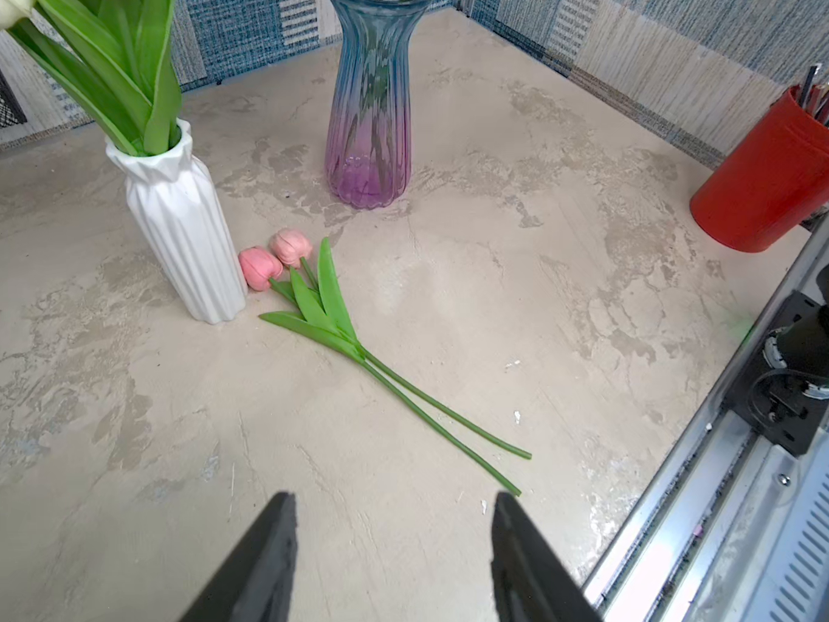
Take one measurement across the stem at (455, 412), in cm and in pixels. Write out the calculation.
Physical span ≈ 17.0 cm
Endpoints: (363, 354), (528, 459)
Apparent span = √((528 − 363)² + (459 − 354)²) = 196 px
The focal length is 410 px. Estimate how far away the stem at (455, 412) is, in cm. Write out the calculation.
Depth = focal length × physical span / apparent span = 410 × 17.0 / 196 = 35.6 cm
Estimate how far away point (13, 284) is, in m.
0.400
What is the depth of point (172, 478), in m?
0.319
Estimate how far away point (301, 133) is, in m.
0.567
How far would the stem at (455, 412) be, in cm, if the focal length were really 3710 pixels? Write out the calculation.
Depth = focal length × physical span / apparent span = 3710 × 17.0 / 196 = 321.8 cm
